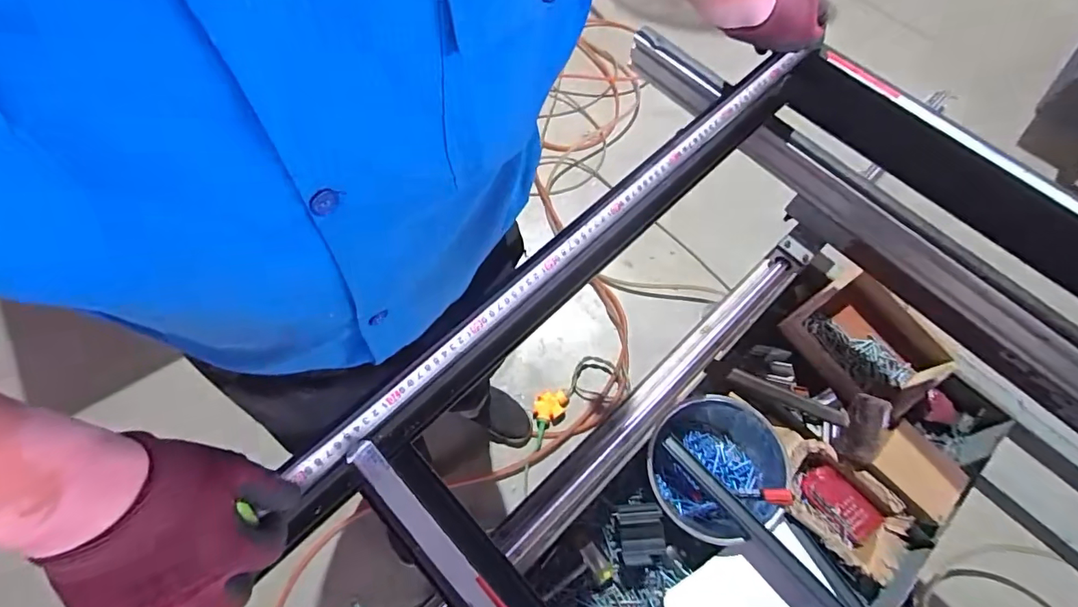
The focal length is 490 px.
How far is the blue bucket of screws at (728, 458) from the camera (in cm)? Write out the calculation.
Edge pixels: (717, 394), (717, 546)
Actual span ≈ 24.6 cm
Span in the image = 546 − 394 = 152 px
Depth = focal length × actual span / span in the image = 490 × 24.6 / 152 = 79.3 cm
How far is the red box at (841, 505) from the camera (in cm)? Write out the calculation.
Edge pixels: (806, 471), (872, 534)
Actual span ≈ 14.3 cm
Span in the image = √((872 − 806)² + (534 − 471)²) = 91 px
Depth = focal length × actual span / span in the image = 490 × 14.3 / 91 = 77.0 cm
